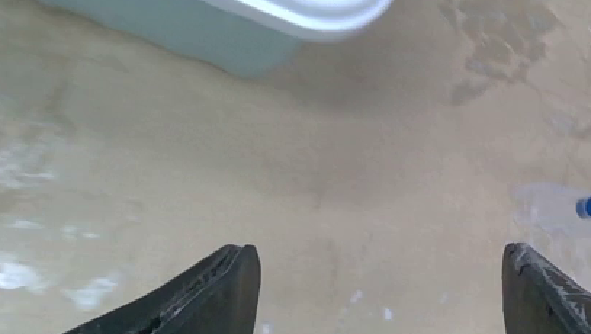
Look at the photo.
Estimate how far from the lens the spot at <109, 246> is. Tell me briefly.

From where the picture was taken, the spot at <109, 246> is about 33.8 centimetres away.

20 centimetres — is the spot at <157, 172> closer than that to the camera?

no

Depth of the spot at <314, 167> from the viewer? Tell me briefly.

From the viewpoint of this photo, the spot at <314, 167> is 36.9 centimetres away.

